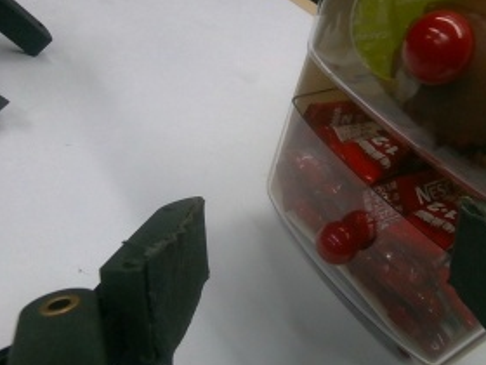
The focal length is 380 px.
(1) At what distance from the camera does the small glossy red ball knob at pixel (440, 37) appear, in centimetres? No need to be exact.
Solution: 9
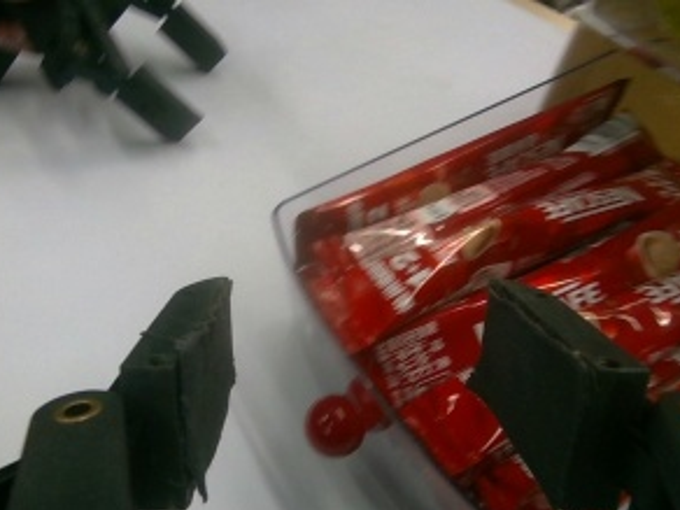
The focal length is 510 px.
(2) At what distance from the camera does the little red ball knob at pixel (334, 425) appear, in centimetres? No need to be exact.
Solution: 14
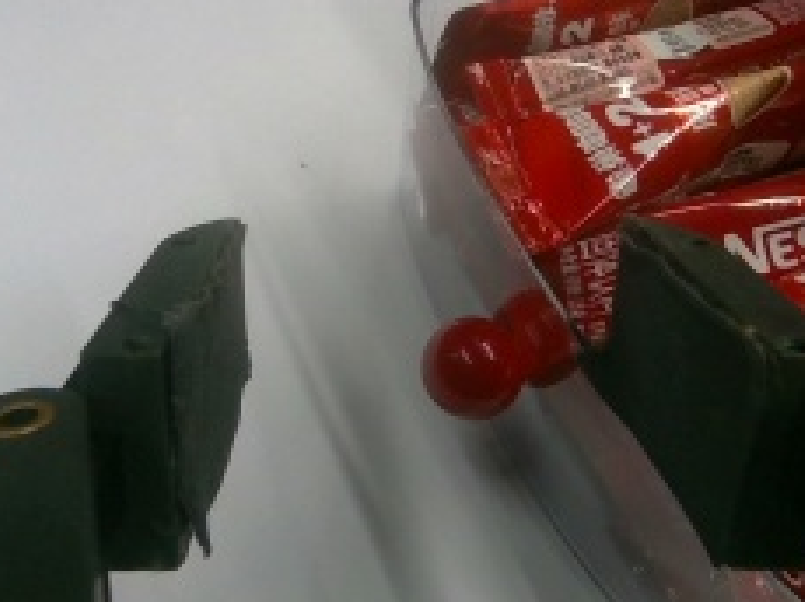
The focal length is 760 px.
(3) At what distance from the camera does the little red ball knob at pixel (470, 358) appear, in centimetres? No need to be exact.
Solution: 11
